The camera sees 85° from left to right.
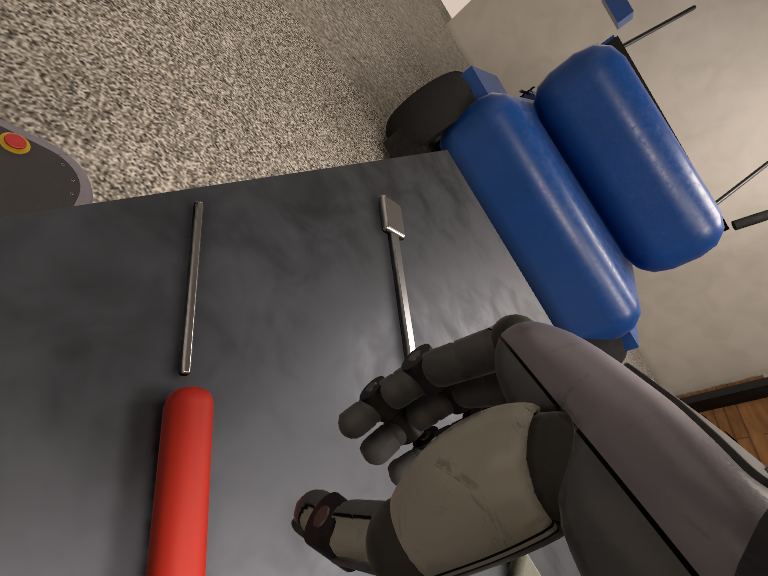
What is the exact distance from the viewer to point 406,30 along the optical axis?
415.7cm

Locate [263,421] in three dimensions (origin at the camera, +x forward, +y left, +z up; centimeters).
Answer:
(27.3, 7.8, -8.7)

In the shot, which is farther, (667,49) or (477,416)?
(667,49)

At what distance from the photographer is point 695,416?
0.069 meters

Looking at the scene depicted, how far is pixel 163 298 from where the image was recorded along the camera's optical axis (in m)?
0.260

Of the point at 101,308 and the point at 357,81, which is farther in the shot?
the point at 357,81

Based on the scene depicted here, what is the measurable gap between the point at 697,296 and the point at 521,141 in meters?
4.678

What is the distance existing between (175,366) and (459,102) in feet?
7.823

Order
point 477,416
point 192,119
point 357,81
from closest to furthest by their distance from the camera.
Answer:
point 477,416
point 192,119
point 357,81

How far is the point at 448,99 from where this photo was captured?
2292 millimetres

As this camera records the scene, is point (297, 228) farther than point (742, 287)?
No

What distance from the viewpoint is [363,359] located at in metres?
0.369

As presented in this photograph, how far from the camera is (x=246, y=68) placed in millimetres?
1908

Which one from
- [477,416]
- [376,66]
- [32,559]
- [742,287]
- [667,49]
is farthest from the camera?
[742,287]

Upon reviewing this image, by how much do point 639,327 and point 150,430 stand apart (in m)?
6.727

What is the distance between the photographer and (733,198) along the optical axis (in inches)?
193.72

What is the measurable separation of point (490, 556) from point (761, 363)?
23.421 feet

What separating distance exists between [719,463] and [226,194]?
0.340m

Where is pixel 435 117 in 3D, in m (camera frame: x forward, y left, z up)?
(2.312, -0.283, 0.937)

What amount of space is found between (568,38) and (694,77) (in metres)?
1.473

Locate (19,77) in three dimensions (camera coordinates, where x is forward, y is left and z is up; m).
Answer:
(1.129, 0.979, 0.565)

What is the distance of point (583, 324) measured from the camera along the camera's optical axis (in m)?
2.359

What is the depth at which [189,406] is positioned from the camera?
22.0 centimetres
